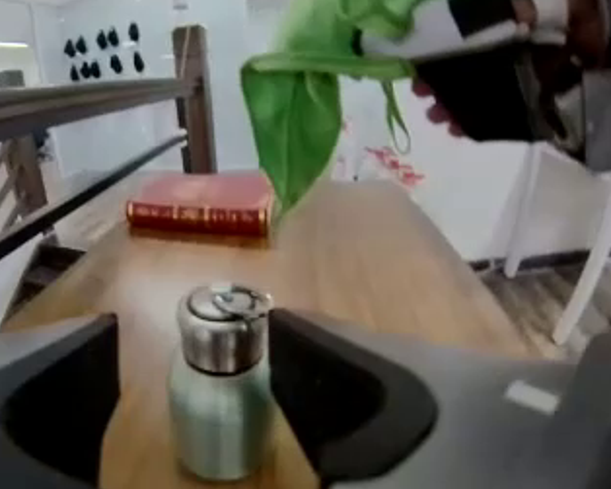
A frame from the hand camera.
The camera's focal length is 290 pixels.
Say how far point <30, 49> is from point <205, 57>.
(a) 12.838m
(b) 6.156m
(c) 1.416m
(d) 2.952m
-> d
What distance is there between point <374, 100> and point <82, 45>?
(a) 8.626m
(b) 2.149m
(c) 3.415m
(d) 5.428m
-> c
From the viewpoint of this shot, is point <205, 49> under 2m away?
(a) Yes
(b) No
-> a
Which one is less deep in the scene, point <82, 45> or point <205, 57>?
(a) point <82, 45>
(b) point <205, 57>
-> b
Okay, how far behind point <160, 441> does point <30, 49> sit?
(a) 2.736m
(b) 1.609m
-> b
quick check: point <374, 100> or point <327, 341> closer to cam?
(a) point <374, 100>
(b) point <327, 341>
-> b
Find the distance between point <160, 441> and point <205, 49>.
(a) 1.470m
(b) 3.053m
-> a
